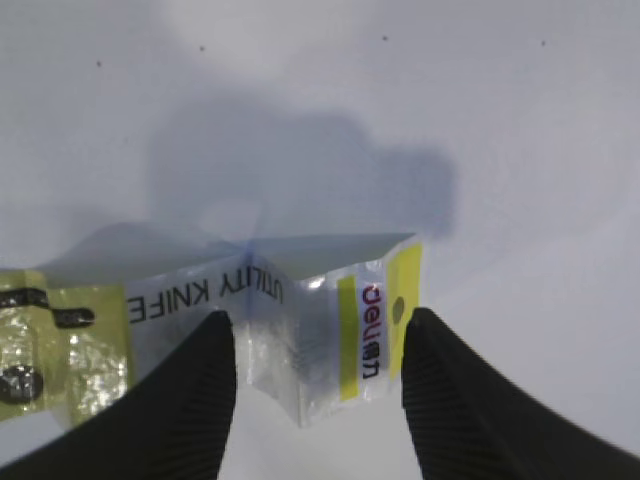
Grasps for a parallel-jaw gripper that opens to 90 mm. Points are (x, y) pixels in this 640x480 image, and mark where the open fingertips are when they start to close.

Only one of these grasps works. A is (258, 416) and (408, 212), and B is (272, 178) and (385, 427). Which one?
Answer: B

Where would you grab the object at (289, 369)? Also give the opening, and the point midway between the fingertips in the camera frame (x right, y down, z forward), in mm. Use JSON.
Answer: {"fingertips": [[325, 192], [336, 424]], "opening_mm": 68, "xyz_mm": [3, 25, 130]}

